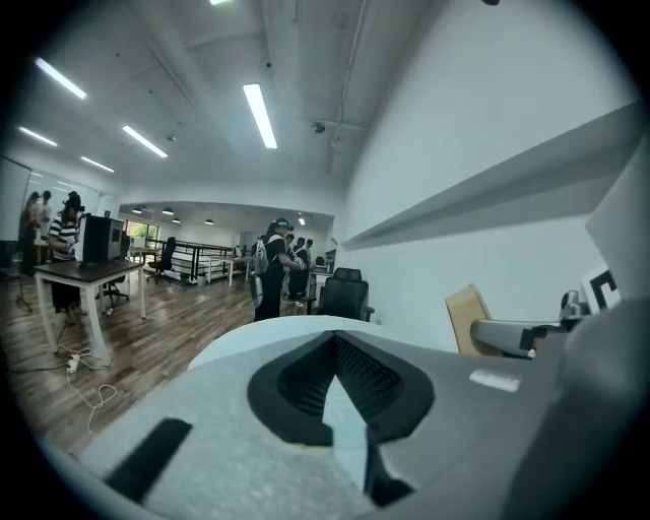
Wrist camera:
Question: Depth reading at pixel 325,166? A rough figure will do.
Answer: 3.1 metres.

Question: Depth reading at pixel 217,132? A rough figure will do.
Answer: 2.1 metres.

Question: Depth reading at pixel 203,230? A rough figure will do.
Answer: 4.5 metres.

